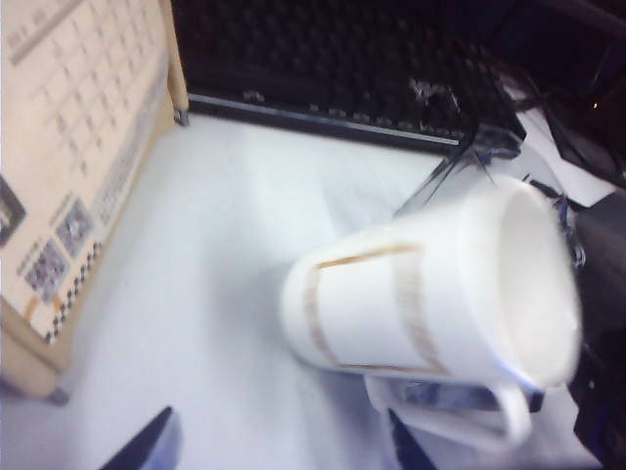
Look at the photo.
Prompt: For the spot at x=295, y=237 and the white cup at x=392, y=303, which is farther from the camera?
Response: spot at x=295, y=237

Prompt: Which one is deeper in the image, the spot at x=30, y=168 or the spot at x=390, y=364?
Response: spot at x=390, y=364

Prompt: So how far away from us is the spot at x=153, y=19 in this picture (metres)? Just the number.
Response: 0.220

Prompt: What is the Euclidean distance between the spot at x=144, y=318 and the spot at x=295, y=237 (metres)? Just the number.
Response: 0.110

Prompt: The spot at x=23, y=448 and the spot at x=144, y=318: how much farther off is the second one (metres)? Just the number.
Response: 0.049

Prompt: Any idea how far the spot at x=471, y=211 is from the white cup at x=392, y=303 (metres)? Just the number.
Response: 0.042

